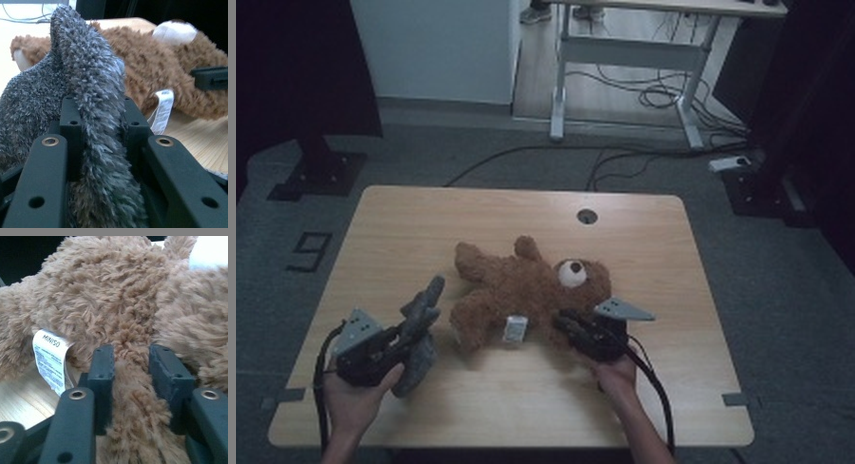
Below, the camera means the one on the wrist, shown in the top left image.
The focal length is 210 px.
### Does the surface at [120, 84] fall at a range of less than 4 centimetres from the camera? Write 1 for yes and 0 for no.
0

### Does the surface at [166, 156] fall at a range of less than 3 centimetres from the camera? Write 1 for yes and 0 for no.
0

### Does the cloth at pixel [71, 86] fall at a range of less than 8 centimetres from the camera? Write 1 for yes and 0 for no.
0

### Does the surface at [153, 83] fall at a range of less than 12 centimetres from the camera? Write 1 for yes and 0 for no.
0

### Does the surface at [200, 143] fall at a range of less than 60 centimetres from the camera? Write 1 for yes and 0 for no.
1

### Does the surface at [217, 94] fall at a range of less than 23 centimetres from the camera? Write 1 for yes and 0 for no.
0

